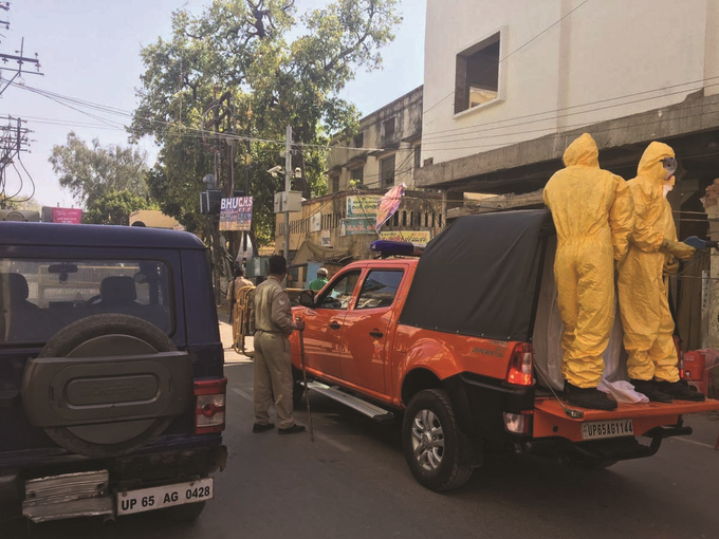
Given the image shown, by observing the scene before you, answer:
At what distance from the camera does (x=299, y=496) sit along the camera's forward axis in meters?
4.12

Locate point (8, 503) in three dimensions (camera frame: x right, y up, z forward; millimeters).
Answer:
(-2267, -1515, 3643)

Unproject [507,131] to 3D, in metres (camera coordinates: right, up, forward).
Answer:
(2.96, 2.77, 11.30)

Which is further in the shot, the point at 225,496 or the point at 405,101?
the point at 405,101

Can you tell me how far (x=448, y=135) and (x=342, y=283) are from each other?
7.82 meters

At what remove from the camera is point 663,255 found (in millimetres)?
4336

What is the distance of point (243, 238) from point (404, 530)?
51.9 ft

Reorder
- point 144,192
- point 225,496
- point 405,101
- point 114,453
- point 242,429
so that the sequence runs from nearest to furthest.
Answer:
point 114,453 → point 225,496 → point 242,429 → point 405,101 → point 144,192

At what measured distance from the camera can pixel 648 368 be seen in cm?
417

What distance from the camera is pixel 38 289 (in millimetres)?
3006

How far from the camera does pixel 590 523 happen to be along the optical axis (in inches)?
150

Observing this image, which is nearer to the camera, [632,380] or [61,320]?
[61,320]

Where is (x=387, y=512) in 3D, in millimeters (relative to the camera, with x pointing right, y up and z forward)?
(192, -1663, 3859)

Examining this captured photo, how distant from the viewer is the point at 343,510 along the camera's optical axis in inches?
152

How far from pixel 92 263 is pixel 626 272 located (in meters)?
3.70

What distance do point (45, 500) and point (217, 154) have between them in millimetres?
20067

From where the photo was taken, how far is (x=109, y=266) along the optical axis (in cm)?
316

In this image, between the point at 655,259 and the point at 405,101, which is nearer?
the point at 655,259

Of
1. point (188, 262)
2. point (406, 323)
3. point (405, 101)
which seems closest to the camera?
point (188, 262)

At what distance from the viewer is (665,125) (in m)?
8.09

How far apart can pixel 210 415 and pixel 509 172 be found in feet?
30.9

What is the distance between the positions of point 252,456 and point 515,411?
8.38ft

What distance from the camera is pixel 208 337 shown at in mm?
3262
